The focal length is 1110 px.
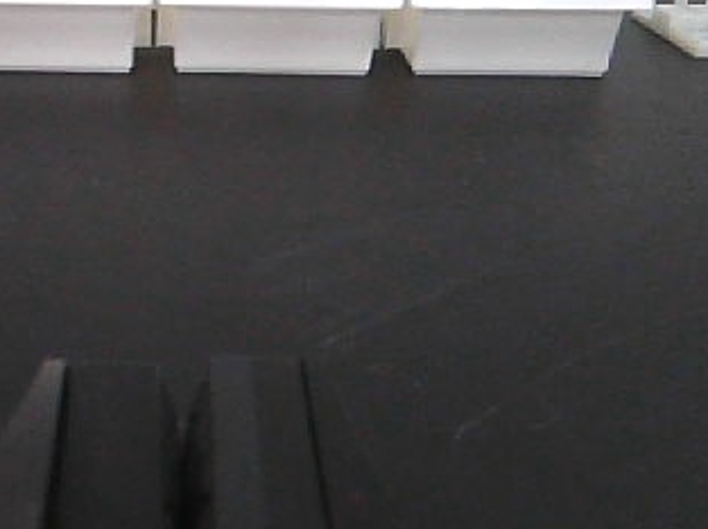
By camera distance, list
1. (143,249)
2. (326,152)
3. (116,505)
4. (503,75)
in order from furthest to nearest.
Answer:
(503,75), (326,152), (143,249), (116,505)

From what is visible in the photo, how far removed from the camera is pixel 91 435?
0.329 ft

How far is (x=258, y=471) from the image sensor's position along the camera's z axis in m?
0.10

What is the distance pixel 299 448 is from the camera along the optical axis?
0.327 feet

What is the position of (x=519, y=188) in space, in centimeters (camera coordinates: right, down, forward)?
(8.4, -4.0, 59.6)

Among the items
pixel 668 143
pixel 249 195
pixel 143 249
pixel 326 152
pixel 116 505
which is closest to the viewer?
pixel 116 505

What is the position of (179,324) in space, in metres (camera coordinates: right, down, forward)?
(-0.070, 0.025, 0.452)

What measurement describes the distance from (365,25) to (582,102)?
0.461 ft

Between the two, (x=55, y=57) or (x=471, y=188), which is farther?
(x=55, y=57)

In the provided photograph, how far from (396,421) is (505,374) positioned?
0.184ft

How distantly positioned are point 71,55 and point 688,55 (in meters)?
0.43

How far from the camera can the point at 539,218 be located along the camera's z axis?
1.864 ft

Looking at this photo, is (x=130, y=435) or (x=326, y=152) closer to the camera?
(x=130, y=435)

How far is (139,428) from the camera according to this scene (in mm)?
102

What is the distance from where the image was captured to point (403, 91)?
71.0 cm

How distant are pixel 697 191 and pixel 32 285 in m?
0.35

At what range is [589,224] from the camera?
568 mm

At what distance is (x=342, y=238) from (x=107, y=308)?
0.12 metres

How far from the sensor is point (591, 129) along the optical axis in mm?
676

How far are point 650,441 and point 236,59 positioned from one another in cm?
38.4

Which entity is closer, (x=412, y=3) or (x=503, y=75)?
(x=412, y=3)

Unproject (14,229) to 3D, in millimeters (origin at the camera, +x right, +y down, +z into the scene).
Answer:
(-157, -15, 506)

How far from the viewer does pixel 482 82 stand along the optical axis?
734 mm
